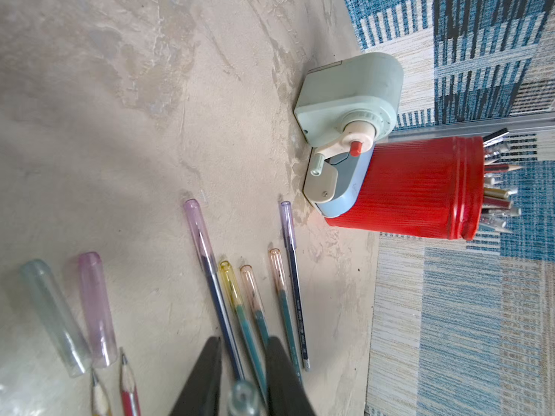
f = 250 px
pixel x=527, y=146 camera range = 67.7 centimeters
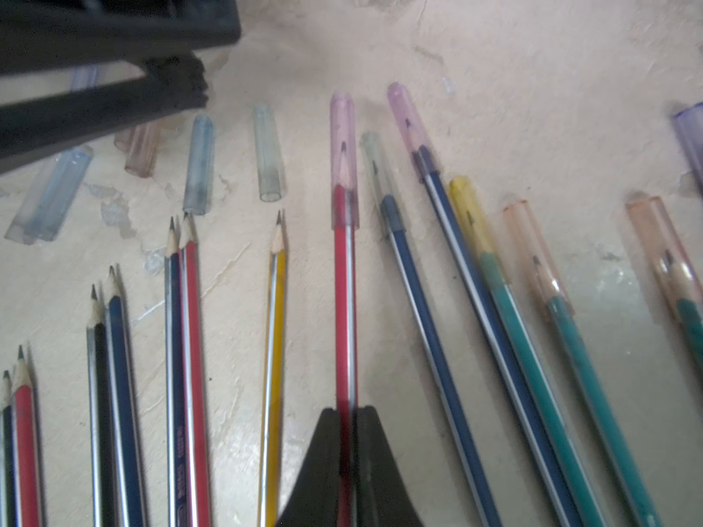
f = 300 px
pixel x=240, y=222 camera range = 14.4 centimeters
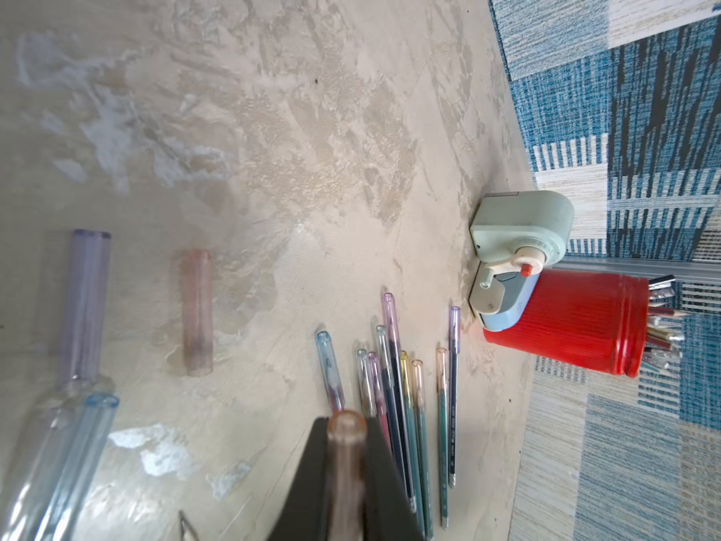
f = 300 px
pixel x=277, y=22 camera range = 14.3 centimeters
